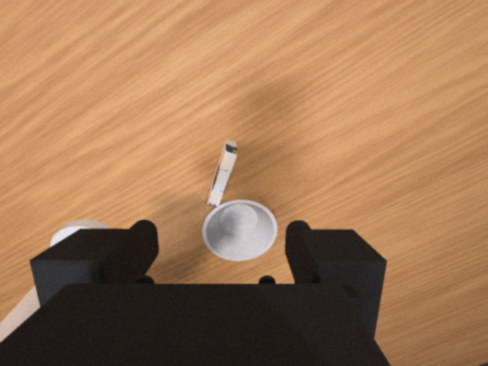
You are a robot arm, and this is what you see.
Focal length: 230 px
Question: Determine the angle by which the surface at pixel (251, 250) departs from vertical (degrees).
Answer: Roughly 31 deg.

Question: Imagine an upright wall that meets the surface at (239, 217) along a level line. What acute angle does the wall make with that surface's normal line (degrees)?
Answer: Roughly 0 deg.

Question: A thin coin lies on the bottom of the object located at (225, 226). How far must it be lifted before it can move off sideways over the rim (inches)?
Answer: Roughly 1in.

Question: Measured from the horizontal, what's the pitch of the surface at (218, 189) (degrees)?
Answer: Roughly 0 deg.

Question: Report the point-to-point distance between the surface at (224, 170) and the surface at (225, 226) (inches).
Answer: Roughly 5in.

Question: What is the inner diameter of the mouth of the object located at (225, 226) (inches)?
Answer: Roughly 4in.

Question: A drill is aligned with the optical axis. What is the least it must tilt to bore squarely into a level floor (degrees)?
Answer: Roughly 26 deg.

